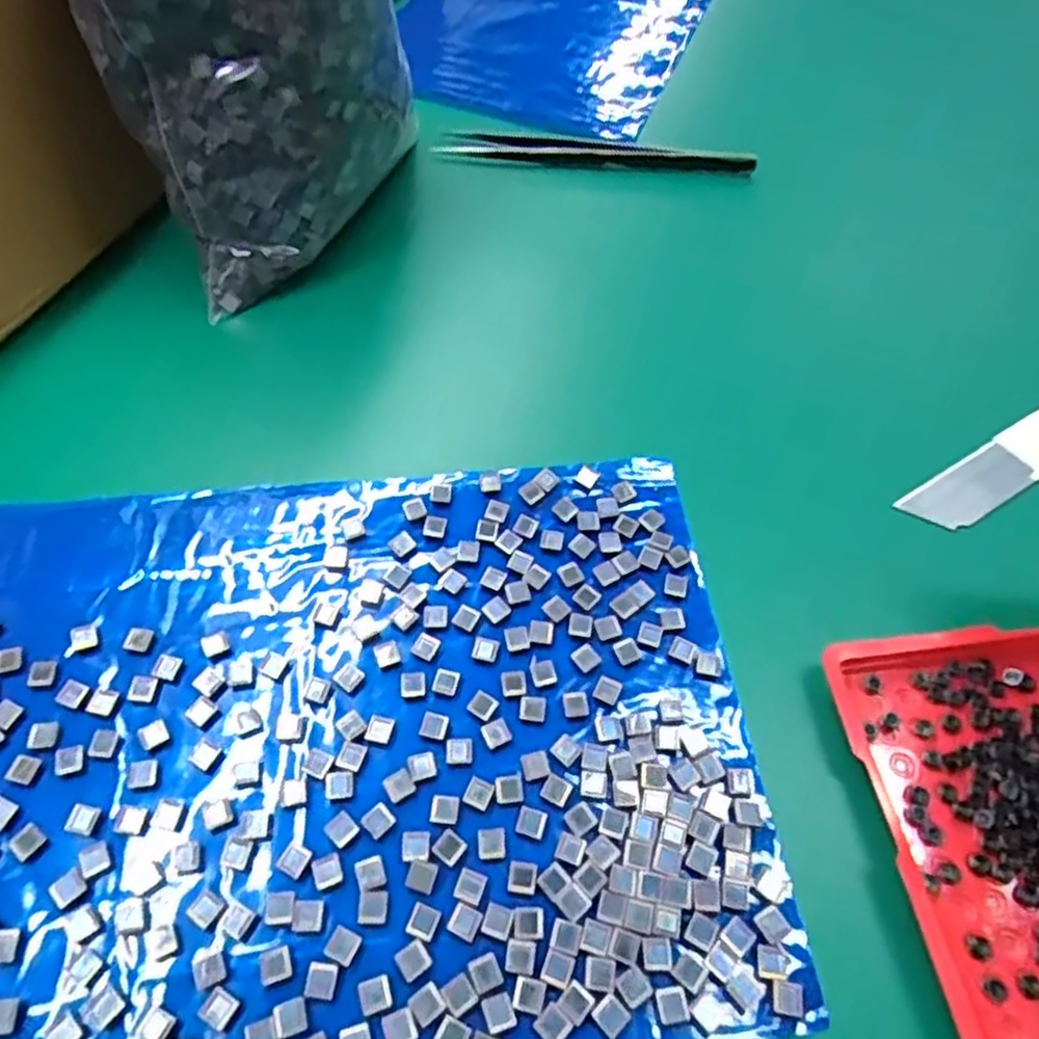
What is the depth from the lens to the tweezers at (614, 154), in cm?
32.8
